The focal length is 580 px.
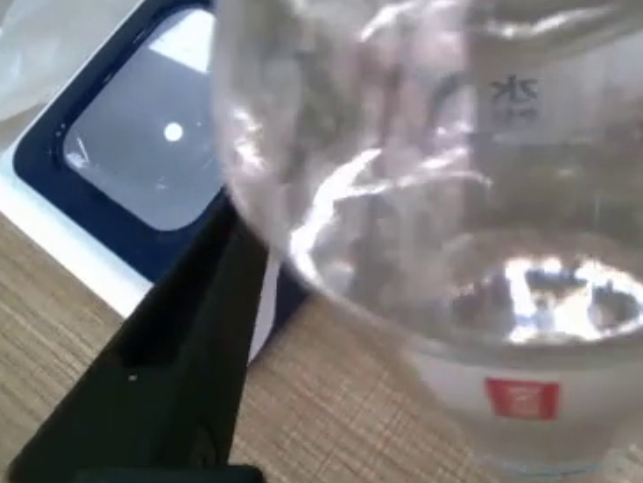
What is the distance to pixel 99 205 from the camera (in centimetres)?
19.7

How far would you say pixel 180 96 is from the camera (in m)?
0.204

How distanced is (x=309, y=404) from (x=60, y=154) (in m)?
0.120

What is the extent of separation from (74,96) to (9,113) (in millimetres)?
47

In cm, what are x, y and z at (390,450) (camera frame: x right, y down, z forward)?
(2.4, 7.0, 19.6)

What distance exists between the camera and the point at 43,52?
0.219 m

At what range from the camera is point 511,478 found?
0.580ft

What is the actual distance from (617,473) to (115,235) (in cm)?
17.4

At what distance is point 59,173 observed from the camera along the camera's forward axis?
0.205 m

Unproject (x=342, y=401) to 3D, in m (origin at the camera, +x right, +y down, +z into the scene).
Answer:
(0.008, 0.056, 0.207)

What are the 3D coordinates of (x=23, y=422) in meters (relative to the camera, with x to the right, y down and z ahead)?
(-0.107, 0.066, 0.233)

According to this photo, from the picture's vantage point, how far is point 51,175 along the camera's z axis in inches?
8.07

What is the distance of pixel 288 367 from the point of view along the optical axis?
0.710 feet

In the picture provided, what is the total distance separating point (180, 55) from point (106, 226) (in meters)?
0.065

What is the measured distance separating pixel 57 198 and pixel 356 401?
0.395 ft

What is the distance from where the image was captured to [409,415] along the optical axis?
0.198 metres

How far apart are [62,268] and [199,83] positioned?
0.107m

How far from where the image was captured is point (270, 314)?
0.653 feet
